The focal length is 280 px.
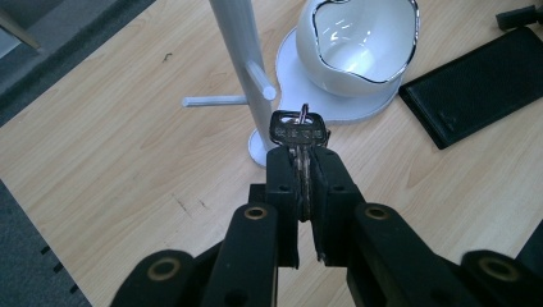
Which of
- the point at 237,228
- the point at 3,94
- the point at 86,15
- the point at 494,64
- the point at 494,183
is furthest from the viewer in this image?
the point at 86,15

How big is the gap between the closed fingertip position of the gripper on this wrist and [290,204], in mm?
35

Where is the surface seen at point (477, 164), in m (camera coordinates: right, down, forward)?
(0.246, 0.013, 0.330)

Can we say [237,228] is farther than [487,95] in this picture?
No

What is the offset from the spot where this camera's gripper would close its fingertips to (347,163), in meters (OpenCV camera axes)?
(0.084, 0.004, 0.229)

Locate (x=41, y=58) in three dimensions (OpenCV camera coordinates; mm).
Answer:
(-977, -406, 1170)

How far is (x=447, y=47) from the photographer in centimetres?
38.1

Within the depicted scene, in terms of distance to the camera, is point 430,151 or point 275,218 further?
point 430,151

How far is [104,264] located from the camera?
0.328 meters

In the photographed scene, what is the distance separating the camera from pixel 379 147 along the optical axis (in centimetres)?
34.6

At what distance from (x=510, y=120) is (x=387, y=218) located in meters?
0.387

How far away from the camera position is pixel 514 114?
0.345 m

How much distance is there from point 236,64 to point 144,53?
31.0cm

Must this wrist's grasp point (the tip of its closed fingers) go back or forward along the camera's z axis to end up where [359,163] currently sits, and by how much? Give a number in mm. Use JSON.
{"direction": "forward", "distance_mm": 228}

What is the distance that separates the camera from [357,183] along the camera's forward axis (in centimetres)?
33.4

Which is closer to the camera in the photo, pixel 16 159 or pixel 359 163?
pixel 359 163

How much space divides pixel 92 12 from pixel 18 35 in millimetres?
292

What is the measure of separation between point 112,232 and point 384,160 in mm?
346

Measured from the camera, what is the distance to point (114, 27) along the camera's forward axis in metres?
1.192

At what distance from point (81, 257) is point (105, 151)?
135 mm

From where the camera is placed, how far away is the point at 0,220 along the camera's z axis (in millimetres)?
1031

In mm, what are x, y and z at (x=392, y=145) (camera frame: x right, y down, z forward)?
(150, -11, 345)

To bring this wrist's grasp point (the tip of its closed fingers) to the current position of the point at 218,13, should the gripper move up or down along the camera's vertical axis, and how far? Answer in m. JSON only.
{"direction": "up", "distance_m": 0.077}

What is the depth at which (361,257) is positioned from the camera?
0.239 feet

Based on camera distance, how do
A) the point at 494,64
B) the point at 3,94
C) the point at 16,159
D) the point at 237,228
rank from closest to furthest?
the point at 237,228
the point at 494,64
the point at 16,159
the point at 3,94

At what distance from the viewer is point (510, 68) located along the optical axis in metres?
0.347

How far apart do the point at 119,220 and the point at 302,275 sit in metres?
0.231
